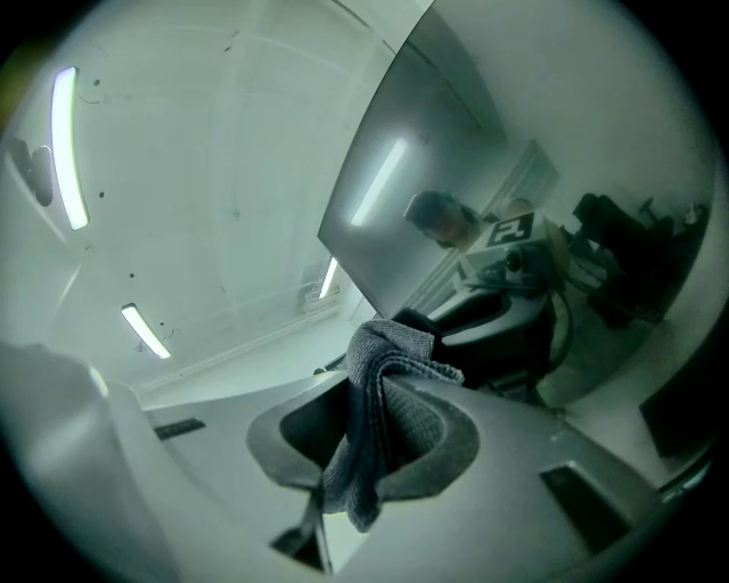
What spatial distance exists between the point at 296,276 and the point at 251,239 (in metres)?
1.477

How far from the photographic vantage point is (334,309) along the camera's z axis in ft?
14.545

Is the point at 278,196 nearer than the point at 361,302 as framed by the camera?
Yes

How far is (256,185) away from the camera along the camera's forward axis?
1887 millimetres

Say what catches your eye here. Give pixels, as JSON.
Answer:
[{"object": "cloth", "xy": [368, 424]}]

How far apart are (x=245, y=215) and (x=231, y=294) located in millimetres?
1480

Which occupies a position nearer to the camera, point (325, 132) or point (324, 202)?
point (325, 132)

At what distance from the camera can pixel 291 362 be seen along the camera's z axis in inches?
131.92

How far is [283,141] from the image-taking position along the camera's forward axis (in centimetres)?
170.8

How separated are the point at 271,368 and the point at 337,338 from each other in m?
1.694

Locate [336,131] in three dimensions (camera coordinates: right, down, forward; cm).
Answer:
(-38.6, -234.7, 204.4)

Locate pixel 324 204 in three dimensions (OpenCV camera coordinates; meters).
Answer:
(-0.701, -1.523, 2.937)

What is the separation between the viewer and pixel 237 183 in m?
1.686

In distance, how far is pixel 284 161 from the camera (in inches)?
75.46

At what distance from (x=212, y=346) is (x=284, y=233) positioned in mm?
2755

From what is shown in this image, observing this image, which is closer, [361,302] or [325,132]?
[325,132]

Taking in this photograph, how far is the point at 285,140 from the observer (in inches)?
67.55

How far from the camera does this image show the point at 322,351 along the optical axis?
3.815 m
